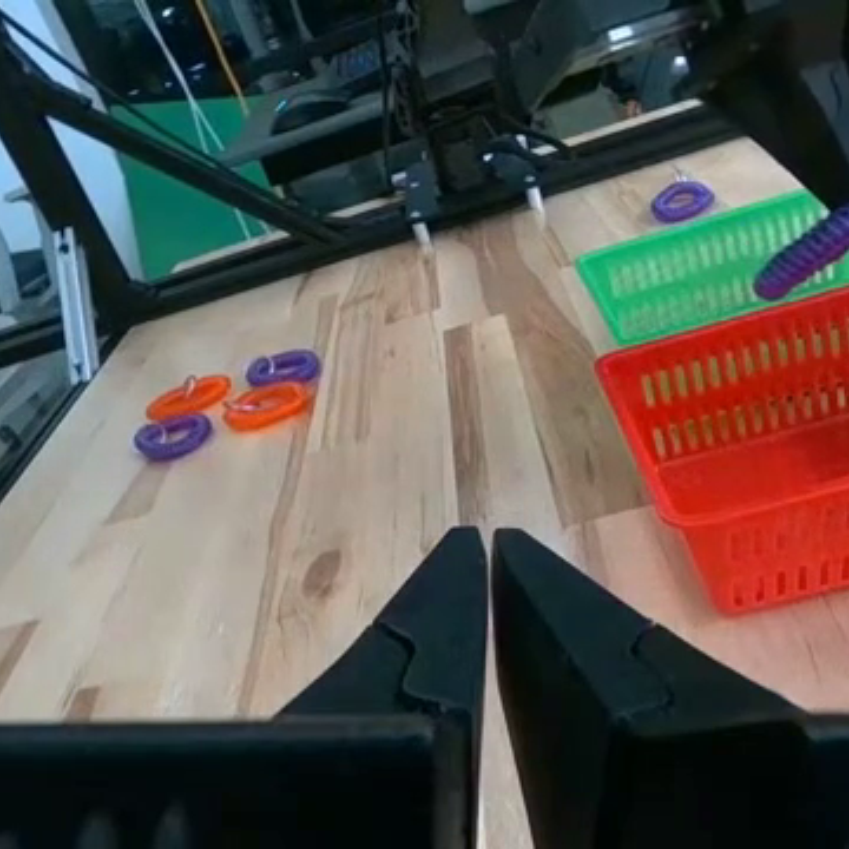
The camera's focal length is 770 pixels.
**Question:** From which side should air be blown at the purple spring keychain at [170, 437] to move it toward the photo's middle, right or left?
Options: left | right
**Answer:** left

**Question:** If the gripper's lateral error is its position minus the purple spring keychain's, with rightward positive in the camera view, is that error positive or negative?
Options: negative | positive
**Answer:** positive

